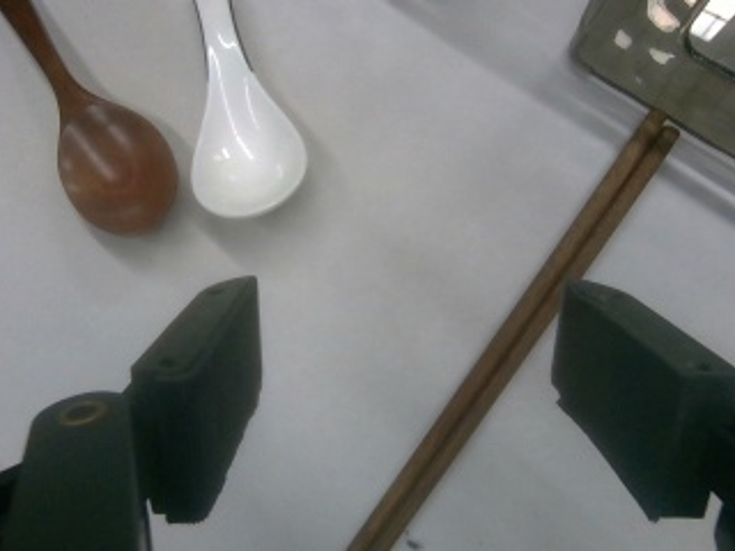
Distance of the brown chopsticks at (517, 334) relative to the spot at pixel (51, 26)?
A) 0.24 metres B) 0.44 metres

A)

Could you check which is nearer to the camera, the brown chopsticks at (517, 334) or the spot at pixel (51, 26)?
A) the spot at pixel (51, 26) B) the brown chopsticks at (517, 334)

B)

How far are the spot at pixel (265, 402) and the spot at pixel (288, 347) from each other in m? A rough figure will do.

0.02 metres

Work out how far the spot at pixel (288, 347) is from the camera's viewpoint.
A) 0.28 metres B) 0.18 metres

B)

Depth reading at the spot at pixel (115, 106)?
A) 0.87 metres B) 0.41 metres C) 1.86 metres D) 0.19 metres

D)

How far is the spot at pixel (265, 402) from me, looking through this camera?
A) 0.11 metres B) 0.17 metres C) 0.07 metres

B)

